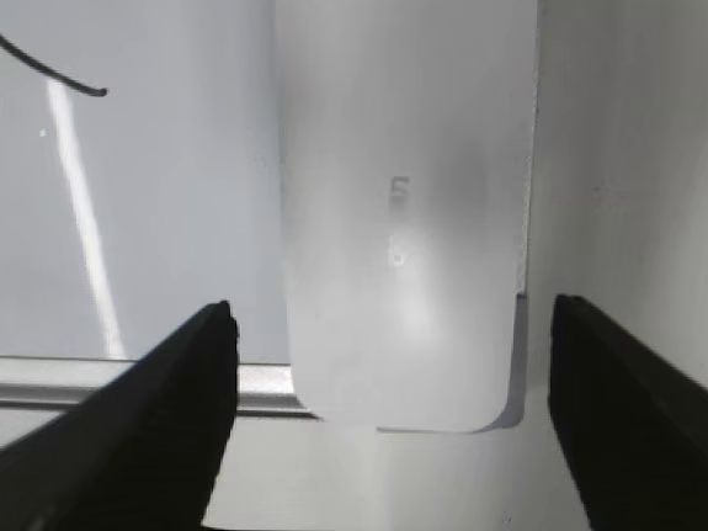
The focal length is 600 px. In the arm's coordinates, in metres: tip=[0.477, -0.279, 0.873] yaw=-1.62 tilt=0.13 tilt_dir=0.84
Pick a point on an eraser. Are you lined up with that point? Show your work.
Eraser: pixel (400, 186)
Spot straight below the gripper: (402, 263)
Error right in the picture: about -0.001 m
Error up in the picture: about 0.020 m
Picture right, in the arm's axes = (cos(yaw), sin(yaw)) = (cos(-1.62), sin(-1.62)) = (-0.049, -0.999)
Picture up, in the arm's axes = (-sin(yaw), cos(yaw)) = (0.999, -0.049)
Move = error right * picture right + error up * picture up = -0.001 * (-0.049, -0.999) + 0.020 * (0.999, -0.049) = (0.020, 0.000) m
Target = tip + move = (0.477, -0.279) + (0.020, 0.000) = (0.497, -0.279) m
Length of the move = sqrt(0.020^2 + 0.000^2) = 0.02000 m
Lined up (within 0.02 m)? 0.02000 >= 0.02, so no
